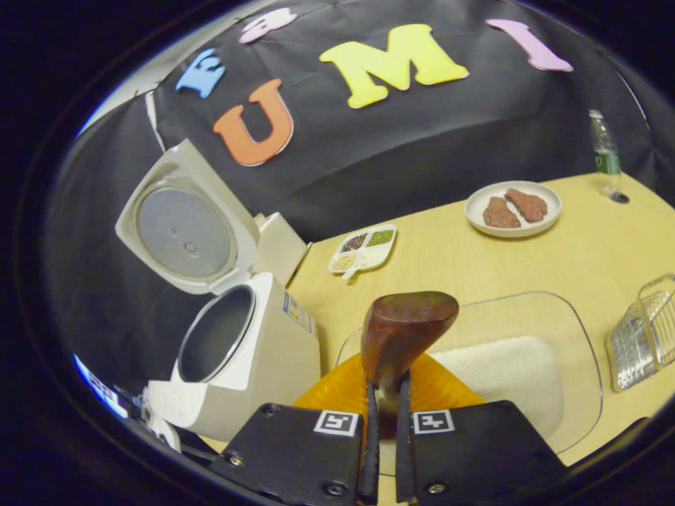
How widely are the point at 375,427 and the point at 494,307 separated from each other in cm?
26.8

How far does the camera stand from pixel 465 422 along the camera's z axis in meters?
0.048

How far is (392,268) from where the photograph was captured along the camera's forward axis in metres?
0.443

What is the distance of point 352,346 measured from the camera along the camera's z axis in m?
0.324

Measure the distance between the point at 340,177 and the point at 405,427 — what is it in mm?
701

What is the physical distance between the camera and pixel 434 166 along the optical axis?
559 millimetres

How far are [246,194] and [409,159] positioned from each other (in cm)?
59.4

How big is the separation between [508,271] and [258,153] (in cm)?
80.3

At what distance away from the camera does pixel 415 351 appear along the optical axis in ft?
0.245

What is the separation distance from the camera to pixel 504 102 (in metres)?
0.362

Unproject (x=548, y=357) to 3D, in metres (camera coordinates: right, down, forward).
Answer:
(0.217, 0.130, 0.141)

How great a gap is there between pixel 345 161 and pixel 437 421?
697 millimetres

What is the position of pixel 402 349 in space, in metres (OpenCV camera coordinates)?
(0.022, 0.040, 0.074)

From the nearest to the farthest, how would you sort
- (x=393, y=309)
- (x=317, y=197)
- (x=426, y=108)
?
(x=393, y=309), (x=426, y=108), (x=317, y=197)

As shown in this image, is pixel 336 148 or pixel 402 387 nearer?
pixel 402 387

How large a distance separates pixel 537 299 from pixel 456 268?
0.154 metres

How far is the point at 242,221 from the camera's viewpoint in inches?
11.96

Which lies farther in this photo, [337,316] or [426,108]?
[426,108]

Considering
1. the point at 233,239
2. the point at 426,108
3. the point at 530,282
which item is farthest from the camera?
the point at 426,108

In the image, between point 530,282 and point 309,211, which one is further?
point 309,211

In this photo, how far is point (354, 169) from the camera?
0.646 meters

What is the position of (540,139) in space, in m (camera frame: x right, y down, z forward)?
(0.536, -0.380, 0.375)

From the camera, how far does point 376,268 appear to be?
47.1cm
